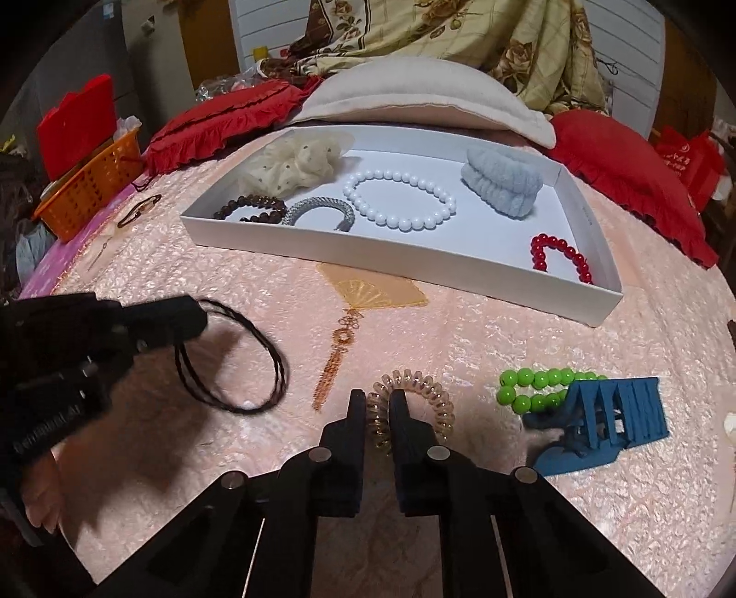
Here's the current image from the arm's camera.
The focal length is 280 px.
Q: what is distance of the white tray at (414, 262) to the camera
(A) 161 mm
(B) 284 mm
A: A
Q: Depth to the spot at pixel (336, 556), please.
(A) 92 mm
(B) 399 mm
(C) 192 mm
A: A
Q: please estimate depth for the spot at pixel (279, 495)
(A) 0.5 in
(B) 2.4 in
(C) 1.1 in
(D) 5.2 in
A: B
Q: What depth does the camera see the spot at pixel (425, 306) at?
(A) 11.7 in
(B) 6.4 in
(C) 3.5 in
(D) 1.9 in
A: B
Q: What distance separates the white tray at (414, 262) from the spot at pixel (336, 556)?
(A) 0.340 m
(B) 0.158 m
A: B
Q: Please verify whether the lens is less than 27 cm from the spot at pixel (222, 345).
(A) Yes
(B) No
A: A
